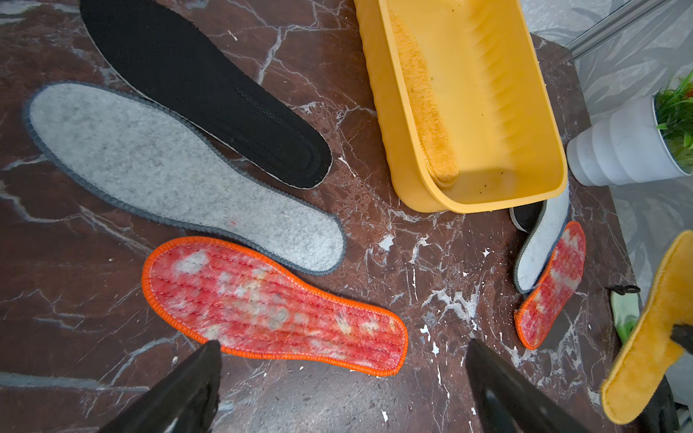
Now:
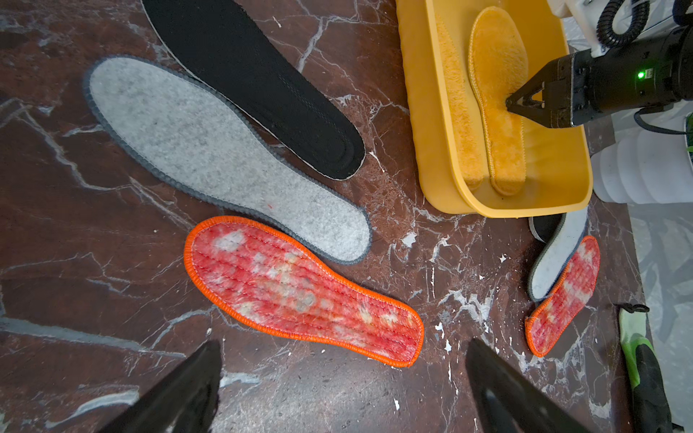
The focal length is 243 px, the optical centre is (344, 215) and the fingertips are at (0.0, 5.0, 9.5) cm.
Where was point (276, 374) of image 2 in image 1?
[251, 398]
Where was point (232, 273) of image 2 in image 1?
[195, 296]
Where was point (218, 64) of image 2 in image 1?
[170, 82]
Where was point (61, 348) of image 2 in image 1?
[8, 395]
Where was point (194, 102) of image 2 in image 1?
[146, 123]
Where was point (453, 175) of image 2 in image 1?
[420, 173]
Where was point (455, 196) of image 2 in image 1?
[426, 195]
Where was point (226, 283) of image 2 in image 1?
[189, 307]
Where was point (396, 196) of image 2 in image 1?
[370, 200]
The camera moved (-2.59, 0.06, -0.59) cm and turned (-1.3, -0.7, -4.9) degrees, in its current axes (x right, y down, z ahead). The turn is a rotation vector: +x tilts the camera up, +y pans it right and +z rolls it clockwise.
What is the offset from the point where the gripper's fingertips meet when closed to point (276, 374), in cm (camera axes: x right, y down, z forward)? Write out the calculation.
Same point in image 1: (251, 398)
Lens distortion: small
Corrected for the turn = (251, 398) rotated by (1.3, 0.7, 4.9) degrees = (241, 380)
Disparity in x = 241 − 276 = -35 px
Pixels from centre = 241 − 344 = -103 px
Depth = (focal length × move right − pixels from centre × move ahead) ÷ disparity = (243 × (-2.59) − (-103) × (-0.59)) ÷ (-35) = (-629.37 − 60.77) ÷ (-35) = -690.14 ÷ (-35) = 19.7 cm
Right of the camera ≈ -5.6 cm
Down from the camera ≈ 12.1 cm
Offset = (right, down, depth) − fingertips = (-5.6, 12.1, 19.7) − (0.0, 5.0, 9.5) = (-5.6, 7.1, 10.2) cm
Is that point where the fingertips would close? no
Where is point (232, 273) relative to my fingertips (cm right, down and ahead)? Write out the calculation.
Same point in image 1: (195, 296)
Lens distortion: small
Corrected for the turn = (195, 296) rotated by (1.3, 0.7, 4.9) degrees = (194, 277)
Disparity in x = 194 − 232 = -38 px
Pixels from centre = 194 − 344 = -150 px
Depth = (focal length × move right − pixels from centre × move ahead) ÷ disparity = (243 × (-2.59) − (-150) × (-0.59)) ÷ (-38) = (-629.37 − 88.5) ÷ (-38) = -717.87 ÷ (-38) = 18.9 cm
Right of the camera ≈ -8.8 cm
Down from the camera ≈ 4.2 cm
Offset = (right, down, depth) − fingertips = (-8.8, 4.2, 18.9) − (0.0, 5.0, 9.5) = (-8.8, -0.8, 9.4) cm
Is that point where the fingertips would close? no
